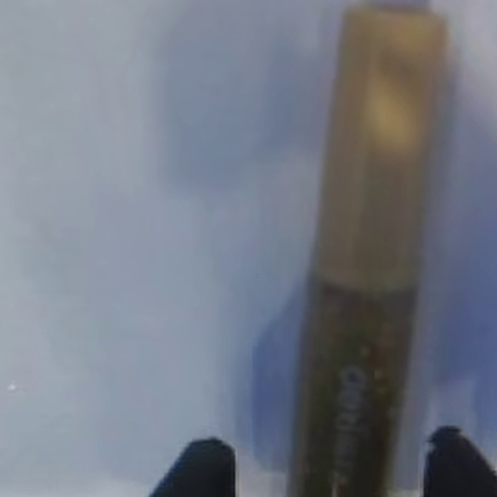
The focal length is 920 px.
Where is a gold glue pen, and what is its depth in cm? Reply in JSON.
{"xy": [360, 384], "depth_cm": 11.6}
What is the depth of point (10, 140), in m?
0.116
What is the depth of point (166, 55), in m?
0.112
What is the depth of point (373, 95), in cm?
10.4
